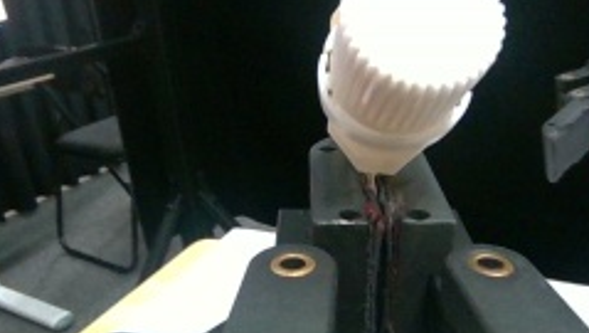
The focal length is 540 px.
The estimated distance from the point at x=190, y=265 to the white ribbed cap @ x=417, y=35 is 63.4 cm.
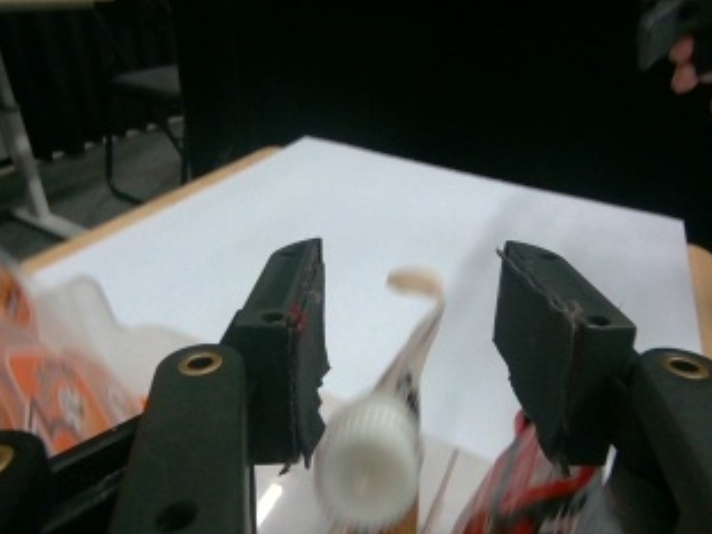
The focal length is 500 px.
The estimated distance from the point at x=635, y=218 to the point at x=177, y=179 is 187.2 cm.
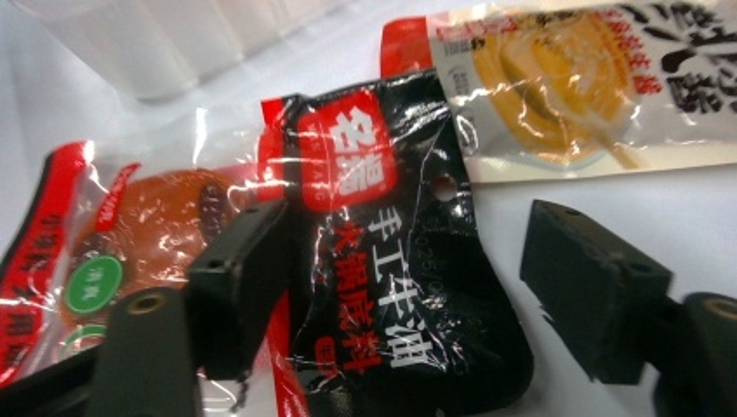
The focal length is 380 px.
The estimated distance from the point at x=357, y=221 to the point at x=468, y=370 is 5.1 cm.
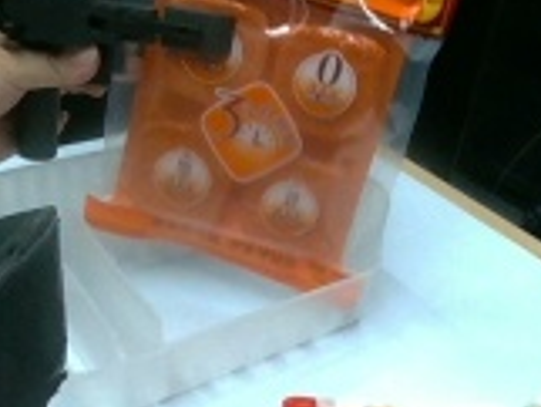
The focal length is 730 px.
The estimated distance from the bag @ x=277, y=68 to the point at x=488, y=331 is 23.3 cm.
